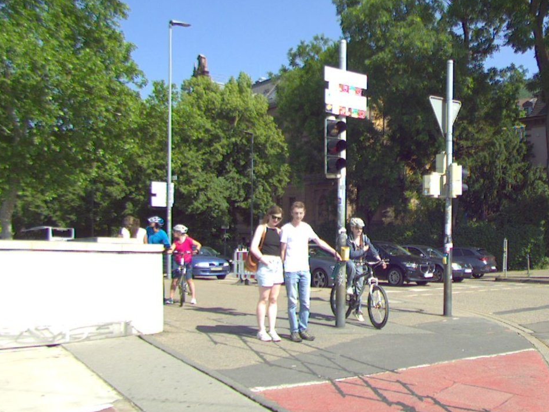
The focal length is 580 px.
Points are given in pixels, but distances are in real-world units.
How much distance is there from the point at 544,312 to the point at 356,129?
2116cm

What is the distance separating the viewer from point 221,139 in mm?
47019

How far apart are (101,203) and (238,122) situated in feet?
59.6

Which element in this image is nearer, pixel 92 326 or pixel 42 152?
pixel 92 326

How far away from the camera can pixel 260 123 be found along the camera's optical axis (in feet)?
171

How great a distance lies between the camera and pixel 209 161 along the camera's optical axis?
4643cm

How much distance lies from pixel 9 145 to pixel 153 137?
6825 millimetres

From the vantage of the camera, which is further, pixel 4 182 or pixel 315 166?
pixel 315 166

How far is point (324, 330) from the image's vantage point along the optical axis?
858 centimetres

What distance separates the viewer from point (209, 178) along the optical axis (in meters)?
46.6

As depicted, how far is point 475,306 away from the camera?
12.6 m

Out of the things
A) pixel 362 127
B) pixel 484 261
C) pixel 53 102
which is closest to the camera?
pixel 484 261

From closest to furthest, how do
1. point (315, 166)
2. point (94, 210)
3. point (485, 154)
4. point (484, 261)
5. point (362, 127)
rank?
point (484, 261) < point (362, 127) < point (315, 166) < point (485, 154) < point (94, 210)

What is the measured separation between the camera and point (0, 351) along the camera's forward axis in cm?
649

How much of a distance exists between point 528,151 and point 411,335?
127 ft

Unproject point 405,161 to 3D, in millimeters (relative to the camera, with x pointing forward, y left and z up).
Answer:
(38032, -8755, 2898)

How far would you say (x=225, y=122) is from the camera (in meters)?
47.2

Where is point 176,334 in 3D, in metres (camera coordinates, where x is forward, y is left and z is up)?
(7.59, 1.22, -1.58)

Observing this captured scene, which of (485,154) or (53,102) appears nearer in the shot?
(53,102)

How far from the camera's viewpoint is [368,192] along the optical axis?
32.4 meters

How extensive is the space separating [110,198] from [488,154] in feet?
119

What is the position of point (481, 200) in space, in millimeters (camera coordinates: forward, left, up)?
(40867, -15166, 474)

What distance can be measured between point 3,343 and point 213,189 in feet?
131
